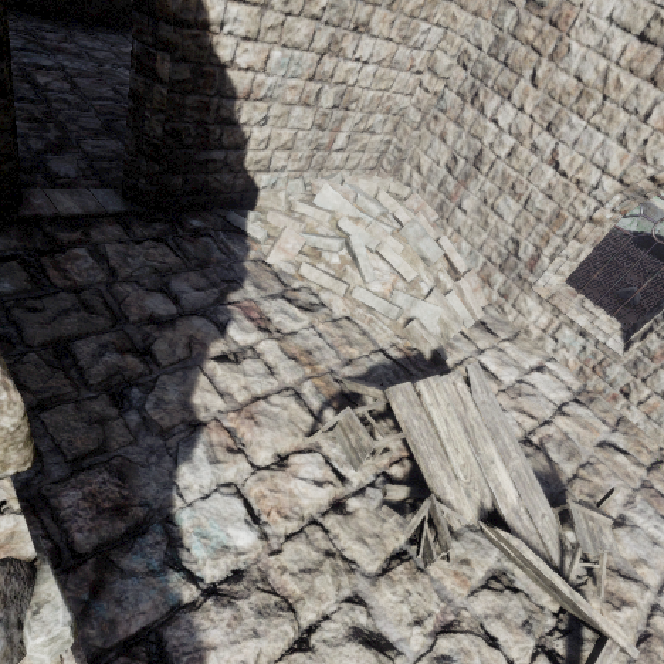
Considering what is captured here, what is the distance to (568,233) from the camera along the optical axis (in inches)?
335

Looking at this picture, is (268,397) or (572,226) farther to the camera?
(572,226)

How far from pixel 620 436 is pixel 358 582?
19.7 feet

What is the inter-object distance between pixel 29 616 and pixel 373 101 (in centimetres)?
955

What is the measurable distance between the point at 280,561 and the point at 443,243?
6.79 metres

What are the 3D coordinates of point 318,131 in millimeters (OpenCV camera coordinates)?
(-248, -3804, 8904)

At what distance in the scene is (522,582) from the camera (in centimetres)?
522

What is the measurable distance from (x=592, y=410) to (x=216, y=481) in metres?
6.96

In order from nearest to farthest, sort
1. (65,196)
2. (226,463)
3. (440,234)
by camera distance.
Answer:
1. (226,463)
2. (65,196)
3. (440,234)

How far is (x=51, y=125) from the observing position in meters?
8.86

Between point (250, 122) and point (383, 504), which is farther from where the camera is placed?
point (250, 122)

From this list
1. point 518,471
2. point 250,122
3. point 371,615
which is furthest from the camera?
point 250,122

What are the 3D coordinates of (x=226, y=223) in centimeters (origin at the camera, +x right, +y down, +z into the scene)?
(-192, -195, 842)

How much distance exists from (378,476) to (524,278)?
574cm

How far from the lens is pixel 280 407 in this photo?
19.4ft

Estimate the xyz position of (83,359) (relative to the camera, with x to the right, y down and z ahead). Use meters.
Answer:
(-2.94, 0.34, 5.37)

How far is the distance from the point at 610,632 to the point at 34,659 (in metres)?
5.20

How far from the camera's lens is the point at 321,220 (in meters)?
8.67

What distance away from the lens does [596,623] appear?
4.57 meters

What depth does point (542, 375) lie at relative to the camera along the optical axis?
28.2 ft

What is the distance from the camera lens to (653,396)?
8.08 meters

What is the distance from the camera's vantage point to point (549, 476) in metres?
6.67

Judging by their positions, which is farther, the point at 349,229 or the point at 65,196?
the point at 349,229
